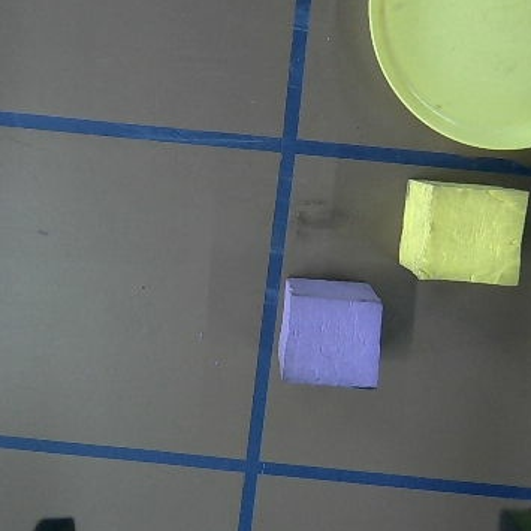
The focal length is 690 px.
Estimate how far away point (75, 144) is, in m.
0.478
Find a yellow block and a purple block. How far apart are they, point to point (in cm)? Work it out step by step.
Yellow block: pixel (464, 232), depth ≈ 42.4 cm
Purple block: pixel (331, 334), depth ≈ 43.7 cm
Difference across the image ≈ 10.2 cm
Depth difference = 43.7 - 42.4 = 1.3 cm
Straight-line distance = sqrt(difference across the image^2 + depth difference^2) = sqrt(10.2^2 + 1.3^2) = 10.3 cm
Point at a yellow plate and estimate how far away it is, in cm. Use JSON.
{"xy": [516, 26], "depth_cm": 45.4}
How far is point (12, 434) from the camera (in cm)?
52.0
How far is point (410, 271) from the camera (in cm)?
48.9
